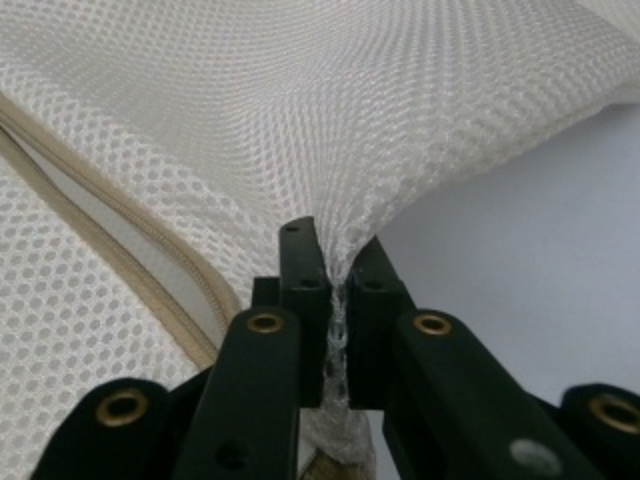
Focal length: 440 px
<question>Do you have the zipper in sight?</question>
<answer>yes</answer>
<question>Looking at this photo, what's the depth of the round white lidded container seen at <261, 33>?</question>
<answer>round white lidded container not found</answer>
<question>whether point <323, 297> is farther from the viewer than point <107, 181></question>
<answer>no</answer>
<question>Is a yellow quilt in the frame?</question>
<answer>no</answer>
